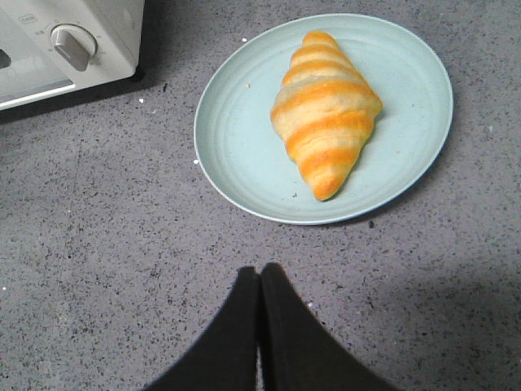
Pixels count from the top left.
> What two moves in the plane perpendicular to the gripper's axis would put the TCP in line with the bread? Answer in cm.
right 4.8 centimetres; up 2.3 centimetres
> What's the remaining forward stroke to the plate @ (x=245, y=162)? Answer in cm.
22.5 centimetres
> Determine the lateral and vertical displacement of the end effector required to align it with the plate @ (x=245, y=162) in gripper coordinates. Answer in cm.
left 1.3 centimetres; down 2.8 centimetres
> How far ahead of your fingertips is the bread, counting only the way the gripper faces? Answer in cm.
19.1 centimetres
